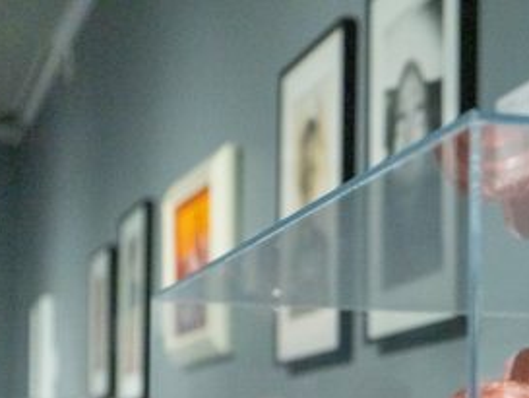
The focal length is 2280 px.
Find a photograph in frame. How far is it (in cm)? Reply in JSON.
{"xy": [307, 183], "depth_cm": 377.9}
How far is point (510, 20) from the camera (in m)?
3.000
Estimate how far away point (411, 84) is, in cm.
326.7
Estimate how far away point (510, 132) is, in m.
1.515
